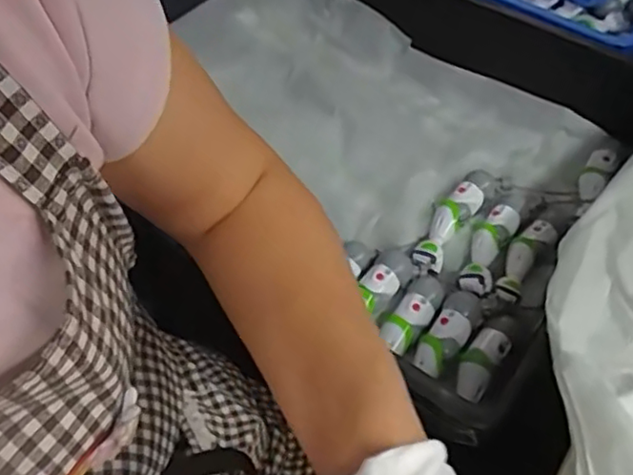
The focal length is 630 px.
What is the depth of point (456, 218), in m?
0.63
